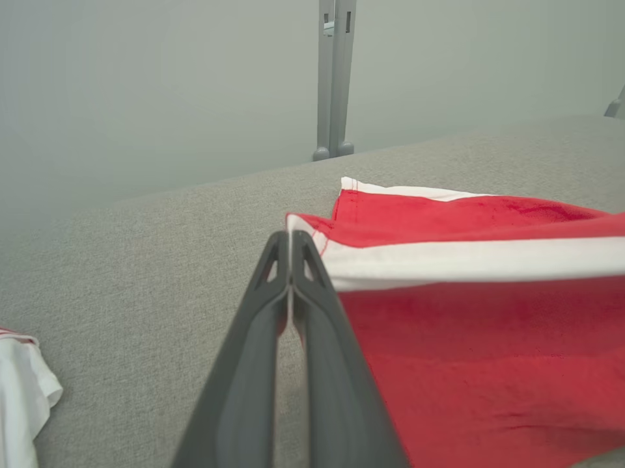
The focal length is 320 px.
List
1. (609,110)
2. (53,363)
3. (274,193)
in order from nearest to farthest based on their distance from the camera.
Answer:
(53,363), (274,193), (609,110)

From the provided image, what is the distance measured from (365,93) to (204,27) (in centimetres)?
35.1

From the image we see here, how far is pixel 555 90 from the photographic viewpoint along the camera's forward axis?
2.986 ft

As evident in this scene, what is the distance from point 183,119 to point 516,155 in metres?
0.530

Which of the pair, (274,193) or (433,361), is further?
(274,193)

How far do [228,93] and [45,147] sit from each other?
1.105ft

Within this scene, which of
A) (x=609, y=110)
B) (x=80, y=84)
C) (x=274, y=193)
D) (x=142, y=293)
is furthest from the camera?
(x=609, y=110)

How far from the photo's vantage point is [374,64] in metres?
0.655

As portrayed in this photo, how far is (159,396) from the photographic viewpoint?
17.8 centimetres

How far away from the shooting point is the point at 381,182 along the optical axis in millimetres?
357

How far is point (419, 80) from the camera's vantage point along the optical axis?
720 millimetres

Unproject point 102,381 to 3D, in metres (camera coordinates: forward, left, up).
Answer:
(0.182, 0.128, -0.091)

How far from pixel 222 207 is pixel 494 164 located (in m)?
0.323

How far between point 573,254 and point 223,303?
0.200m

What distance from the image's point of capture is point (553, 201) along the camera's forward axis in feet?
1.021

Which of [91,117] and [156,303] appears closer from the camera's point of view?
[156,303]

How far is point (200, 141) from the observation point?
603 millimetres

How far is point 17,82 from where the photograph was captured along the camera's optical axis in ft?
1.403

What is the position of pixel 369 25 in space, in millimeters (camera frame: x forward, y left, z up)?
(602, -109, 401)

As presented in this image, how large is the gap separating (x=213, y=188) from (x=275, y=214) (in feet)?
0.346

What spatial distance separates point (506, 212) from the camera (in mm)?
303

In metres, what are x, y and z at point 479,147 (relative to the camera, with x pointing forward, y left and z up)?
(0.441, -0.221, 0.115)

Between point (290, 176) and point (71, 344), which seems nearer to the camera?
point (71, 344)
